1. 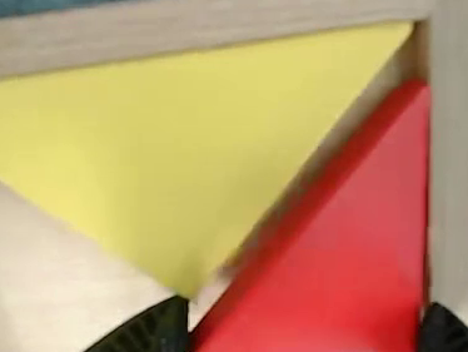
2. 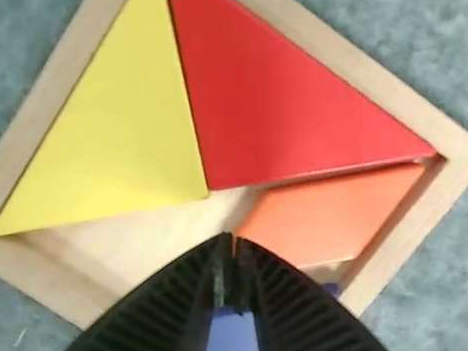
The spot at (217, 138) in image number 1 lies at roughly 4 in from the camera.
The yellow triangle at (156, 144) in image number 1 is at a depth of 4 in.
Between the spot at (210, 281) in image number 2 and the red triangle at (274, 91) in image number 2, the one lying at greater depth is the red triangle at (274, 91) in image number 2.
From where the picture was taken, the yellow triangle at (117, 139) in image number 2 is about 5 in away.
